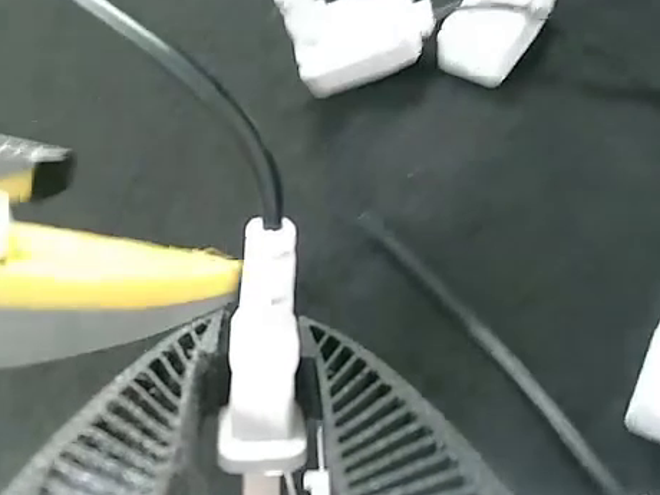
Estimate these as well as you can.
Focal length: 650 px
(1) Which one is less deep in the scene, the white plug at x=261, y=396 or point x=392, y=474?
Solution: point x=392, y=474
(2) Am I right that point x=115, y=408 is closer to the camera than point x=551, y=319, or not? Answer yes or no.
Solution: yes
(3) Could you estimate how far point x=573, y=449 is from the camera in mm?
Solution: 207 millimetres
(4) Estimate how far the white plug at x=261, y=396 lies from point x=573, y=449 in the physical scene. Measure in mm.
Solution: 132 millimetres
